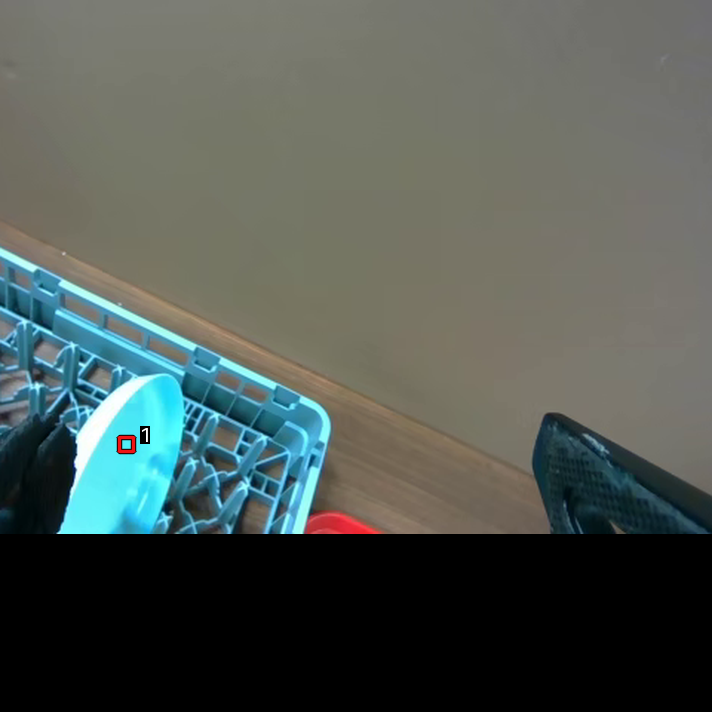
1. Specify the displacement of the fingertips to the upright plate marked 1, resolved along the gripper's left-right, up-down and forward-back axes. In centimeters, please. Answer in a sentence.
The three-part move needed to put the fingertips on the upright plate marked 1 is 14.9 cm left, 23.8 cm down and 22.5 cm forward.
